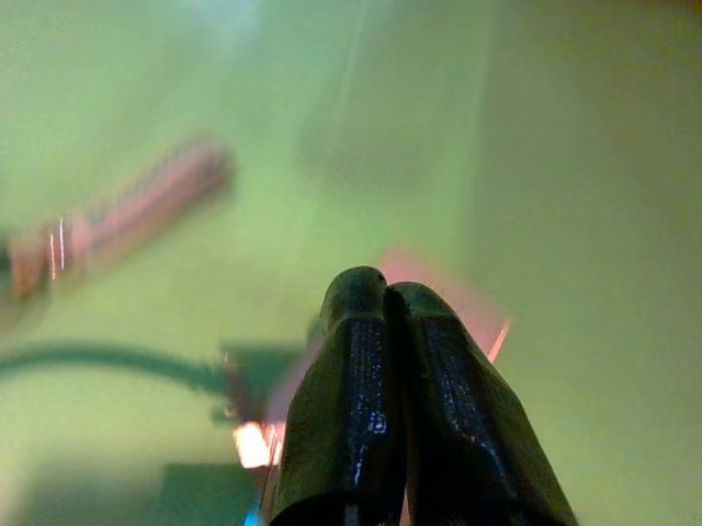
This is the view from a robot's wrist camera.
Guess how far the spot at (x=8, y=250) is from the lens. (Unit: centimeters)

12.9 cm

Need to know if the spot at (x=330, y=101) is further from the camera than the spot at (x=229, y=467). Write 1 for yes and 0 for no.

1

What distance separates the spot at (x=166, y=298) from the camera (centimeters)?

13.4 cm

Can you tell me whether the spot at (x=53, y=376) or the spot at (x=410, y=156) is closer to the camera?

the spot at (x=53, y=376)

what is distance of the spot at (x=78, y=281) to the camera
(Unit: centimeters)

13.0 cm

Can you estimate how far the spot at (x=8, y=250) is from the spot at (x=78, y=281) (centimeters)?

2.2 cm

